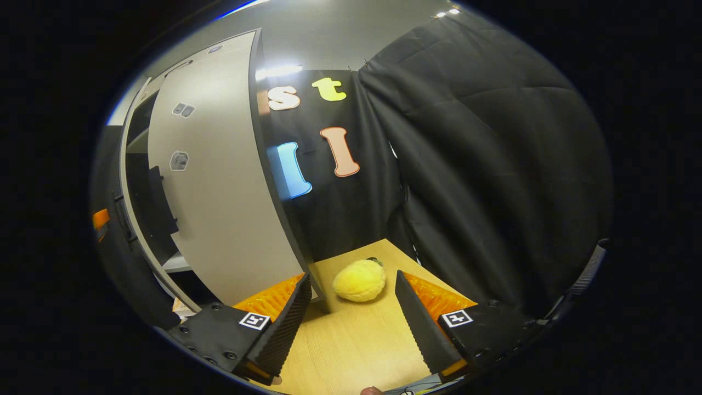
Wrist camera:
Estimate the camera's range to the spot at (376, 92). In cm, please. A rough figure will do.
86 cm

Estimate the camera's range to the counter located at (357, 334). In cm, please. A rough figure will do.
36 cm

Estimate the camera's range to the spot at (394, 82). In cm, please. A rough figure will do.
71 cm

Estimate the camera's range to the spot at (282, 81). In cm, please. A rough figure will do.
78 cm

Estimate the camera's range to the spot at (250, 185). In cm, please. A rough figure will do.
29 cm

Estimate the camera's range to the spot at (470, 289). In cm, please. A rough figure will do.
62 cm

